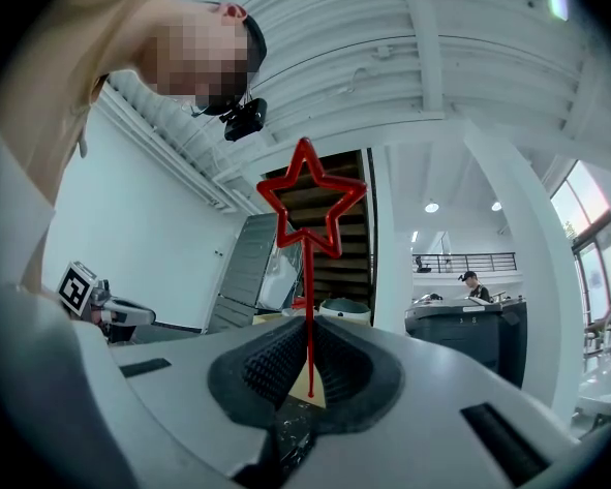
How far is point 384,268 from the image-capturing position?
79.4 cm

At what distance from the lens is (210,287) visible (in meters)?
2.816

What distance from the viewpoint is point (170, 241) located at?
217.3 centimetres

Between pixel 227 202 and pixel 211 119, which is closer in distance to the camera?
pixel 211 119

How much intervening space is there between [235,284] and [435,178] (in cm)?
396.1

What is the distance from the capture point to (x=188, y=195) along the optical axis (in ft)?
7.920

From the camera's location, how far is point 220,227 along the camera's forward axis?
304.1 centimetres

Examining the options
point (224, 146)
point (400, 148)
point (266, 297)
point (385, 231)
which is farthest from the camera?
point (400, 148)

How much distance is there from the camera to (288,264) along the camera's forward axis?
142.0cm

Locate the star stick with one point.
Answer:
(308, 292)

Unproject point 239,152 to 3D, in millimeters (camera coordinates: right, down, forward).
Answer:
(-957, -1305, 1950)

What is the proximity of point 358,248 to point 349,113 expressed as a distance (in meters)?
1.658

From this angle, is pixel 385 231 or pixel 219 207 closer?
pixel 385 231

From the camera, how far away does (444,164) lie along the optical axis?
7.176 feet

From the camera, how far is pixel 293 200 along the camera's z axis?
2.118m

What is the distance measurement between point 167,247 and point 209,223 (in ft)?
2.974

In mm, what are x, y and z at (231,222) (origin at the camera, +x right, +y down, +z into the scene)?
(-1638, -468, 3253)

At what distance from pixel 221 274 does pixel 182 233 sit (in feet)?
3.738
